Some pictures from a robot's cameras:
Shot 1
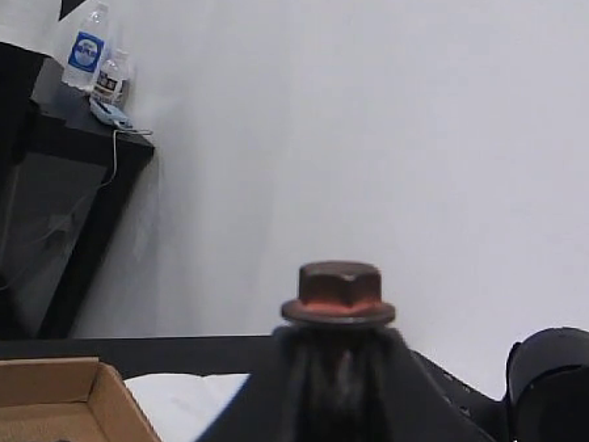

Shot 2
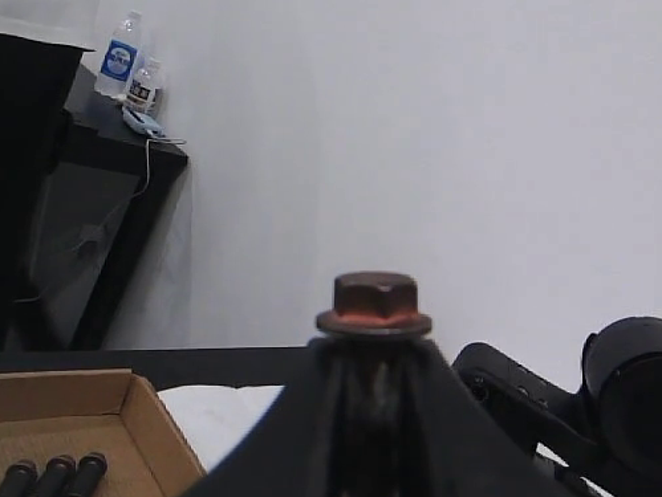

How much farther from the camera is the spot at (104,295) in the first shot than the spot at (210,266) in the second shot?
229 millimeters

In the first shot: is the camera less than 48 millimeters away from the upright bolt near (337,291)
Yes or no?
no

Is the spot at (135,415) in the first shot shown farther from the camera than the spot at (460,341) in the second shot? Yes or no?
no

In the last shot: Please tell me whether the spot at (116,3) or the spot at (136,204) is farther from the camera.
the spot at (116,3)

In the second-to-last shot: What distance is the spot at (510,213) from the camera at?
798 millimeters

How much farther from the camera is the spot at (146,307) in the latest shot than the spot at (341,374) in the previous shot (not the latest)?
1465 millimeters

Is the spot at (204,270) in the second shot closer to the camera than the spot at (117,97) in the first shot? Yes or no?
yes

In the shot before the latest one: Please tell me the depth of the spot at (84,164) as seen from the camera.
1445 millimeters

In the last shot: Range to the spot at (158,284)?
1533 millimeters

